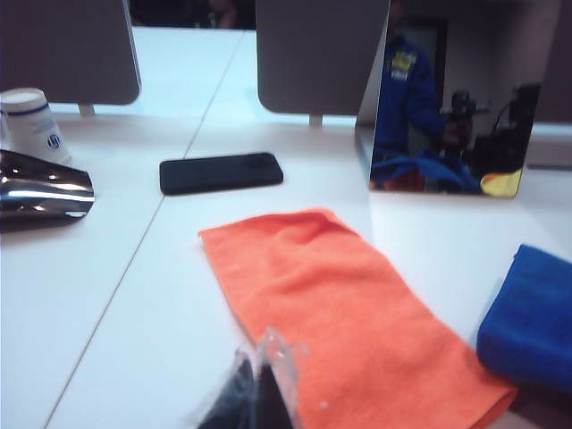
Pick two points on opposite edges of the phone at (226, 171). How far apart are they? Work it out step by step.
Actual size ≈ 15.9 cm
Edges: (160, 178), (278, 167)
Size in pixels = sqrt((278 - 160)^2 + (178 - 167)^2) = 119 px
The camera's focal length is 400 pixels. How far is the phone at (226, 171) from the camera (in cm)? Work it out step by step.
Depth = focal length * actual size / size in pixels = 400 * 15.9 / 119 = 53.4 cm
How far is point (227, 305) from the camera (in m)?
0.370
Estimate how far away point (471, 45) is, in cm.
48.3
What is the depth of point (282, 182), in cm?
55.4
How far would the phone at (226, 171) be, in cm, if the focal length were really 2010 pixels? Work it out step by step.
Depth = focal length * actual size / size in pixels = 2010 * 15.9 / 119 = 268.6 cm
